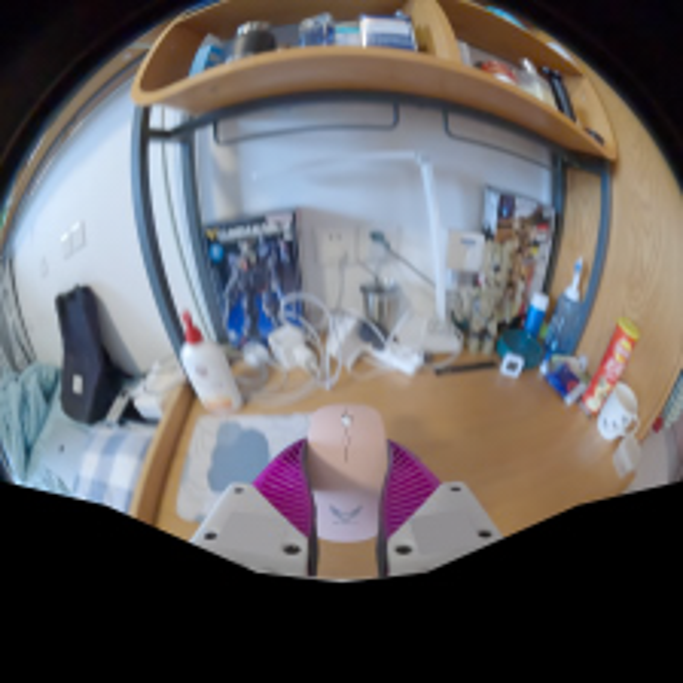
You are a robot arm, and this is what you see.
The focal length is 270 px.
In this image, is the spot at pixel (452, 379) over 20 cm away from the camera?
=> Yes
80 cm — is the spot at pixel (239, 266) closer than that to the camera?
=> Yes
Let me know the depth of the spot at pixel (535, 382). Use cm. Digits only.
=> 48
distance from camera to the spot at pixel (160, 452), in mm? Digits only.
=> 344
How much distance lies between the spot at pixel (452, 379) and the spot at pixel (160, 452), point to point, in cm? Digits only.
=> 57
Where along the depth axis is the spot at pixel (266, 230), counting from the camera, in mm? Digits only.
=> 464
